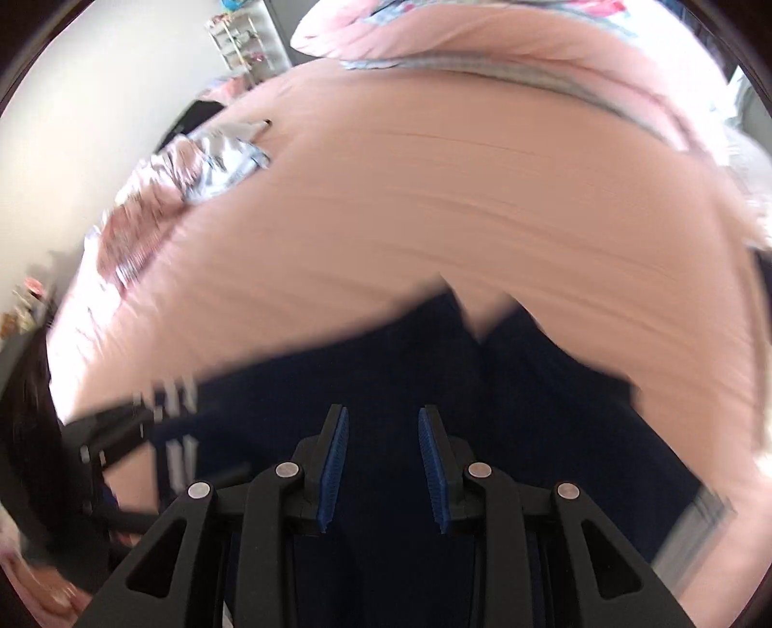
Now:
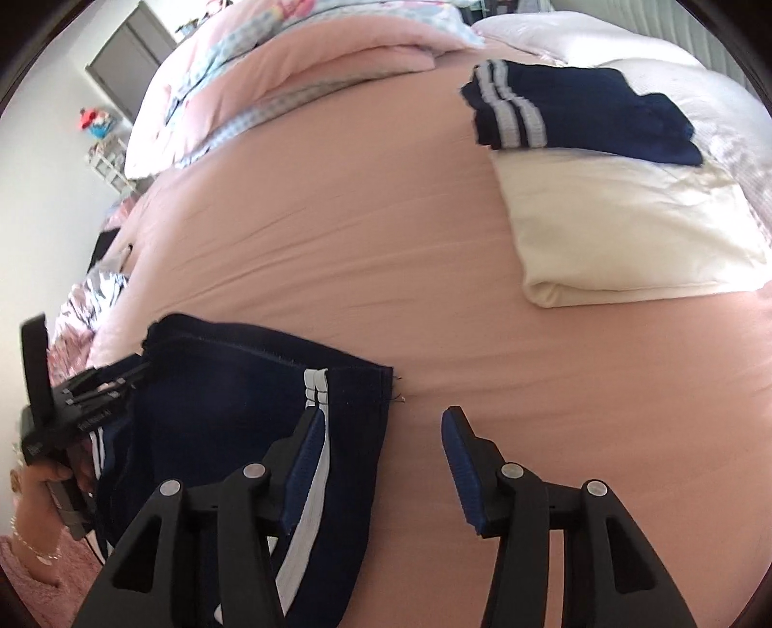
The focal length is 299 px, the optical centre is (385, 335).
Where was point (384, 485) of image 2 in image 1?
out of view
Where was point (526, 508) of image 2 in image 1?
on the gripper
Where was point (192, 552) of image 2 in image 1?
on the gripper
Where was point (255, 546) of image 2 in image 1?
on the gripper
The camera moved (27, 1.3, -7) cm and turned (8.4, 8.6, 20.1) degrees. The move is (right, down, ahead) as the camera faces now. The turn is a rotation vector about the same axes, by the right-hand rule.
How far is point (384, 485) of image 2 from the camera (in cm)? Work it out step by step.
Same point in image 1: out of view, so can't triangulate
Estimated depth ≈ 13.2 cm
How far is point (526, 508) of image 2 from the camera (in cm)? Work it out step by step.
Same point in image 1: it moves with the camera, so can't triangulate
Estimated depth ≈ 5.8 cm
